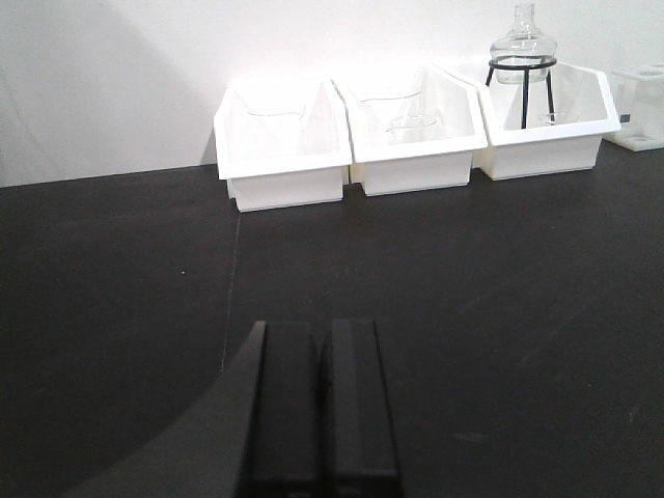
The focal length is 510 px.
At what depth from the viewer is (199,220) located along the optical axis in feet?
2.024

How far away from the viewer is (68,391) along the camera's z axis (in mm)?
366

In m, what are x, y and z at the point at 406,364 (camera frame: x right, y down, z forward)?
(0.062, 0.096, 0.359)

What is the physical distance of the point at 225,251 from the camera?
538mm

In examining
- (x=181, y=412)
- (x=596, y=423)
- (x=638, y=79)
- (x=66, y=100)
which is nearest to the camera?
(x=596, y=423)

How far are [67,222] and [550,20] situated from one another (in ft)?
2.386

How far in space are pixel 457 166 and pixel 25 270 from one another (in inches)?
19.58

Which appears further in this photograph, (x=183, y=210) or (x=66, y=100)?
(x=66, y=100)

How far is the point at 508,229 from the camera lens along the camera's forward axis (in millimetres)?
526

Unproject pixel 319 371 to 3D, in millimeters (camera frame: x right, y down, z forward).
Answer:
(0, 27, 96)

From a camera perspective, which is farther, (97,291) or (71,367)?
(97,291)

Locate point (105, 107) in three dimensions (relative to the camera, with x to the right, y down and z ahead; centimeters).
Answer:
(-31.2, -17.7, 75.4)

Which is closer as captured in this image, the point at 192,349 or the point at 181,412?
the point at 181,412

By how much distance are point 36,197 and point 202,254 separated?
1.141 ft

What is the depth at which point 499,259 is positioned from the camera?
47.4cm

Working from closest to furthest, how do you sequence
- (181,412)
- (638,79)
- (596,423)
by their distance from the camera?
(596,423) < (181,412) < (638,79)

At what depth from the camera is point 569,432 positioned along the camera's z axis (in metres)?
0.298

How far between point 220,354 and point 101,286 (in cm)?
17.5

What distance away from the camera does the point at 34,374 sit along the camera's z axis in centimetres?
38.5

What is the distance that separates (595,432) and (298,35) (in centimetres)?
61.4

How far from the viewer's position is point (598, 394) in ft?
1.055

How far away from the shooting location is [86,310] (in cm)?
45.8

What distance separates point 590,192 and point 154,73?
59.6 cm
